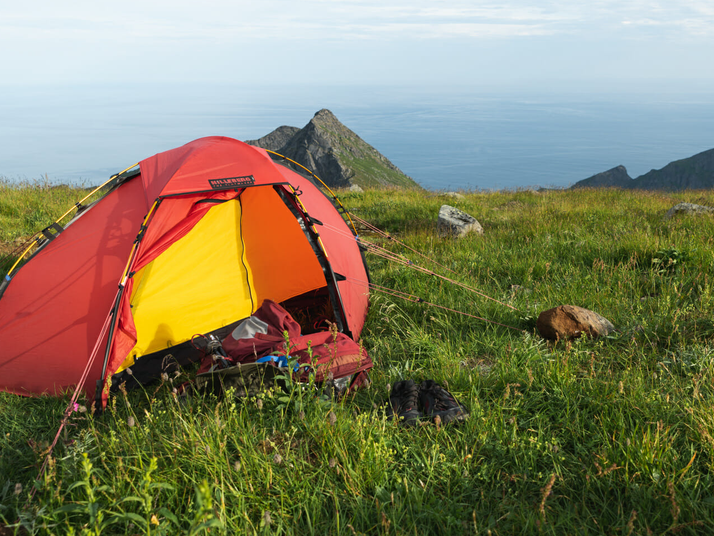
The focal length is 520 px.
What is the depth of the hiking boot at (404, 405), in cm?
410.9
